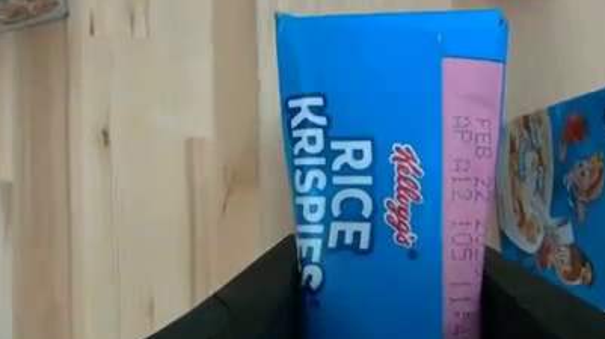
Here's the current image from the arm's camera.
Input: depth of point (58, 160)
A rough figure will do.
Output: ~34 cm
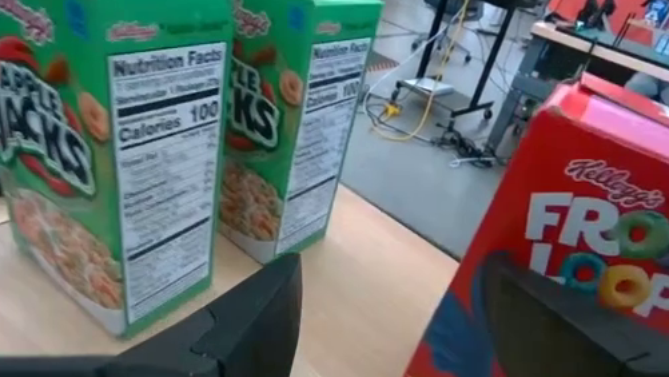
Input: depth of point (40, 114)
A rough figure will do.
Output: ~13 cm
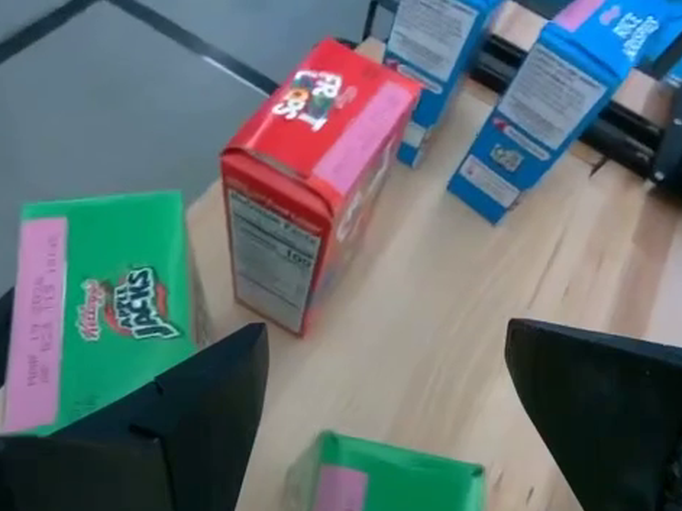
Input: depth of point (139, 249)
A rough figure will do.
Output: ~13 cm
